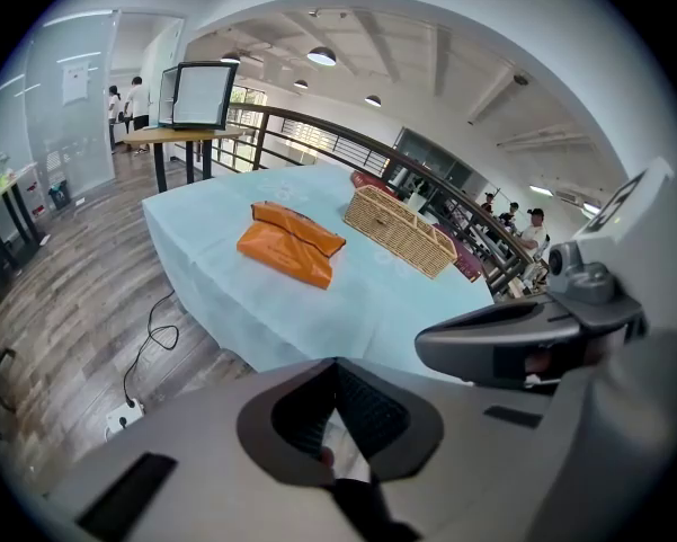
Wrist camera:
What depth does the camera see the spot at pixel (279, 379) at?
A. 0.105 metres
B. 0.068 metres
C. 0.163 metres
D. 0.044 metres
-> B
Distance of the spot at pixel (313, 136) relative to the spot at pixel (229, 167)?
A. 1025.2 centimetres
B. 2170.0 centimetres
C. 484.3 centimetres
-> C
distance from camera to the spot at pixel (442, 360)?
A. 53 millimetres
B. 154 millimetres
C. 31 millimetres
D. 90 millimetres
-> D
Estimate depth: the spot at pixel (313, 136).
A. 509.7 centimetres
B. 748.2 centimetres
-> A
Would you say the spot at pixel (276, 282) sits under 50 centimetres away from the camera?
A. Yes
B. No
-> A
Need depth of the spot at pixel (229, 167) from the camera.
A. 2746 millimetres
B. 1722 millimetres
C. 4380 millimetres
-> B
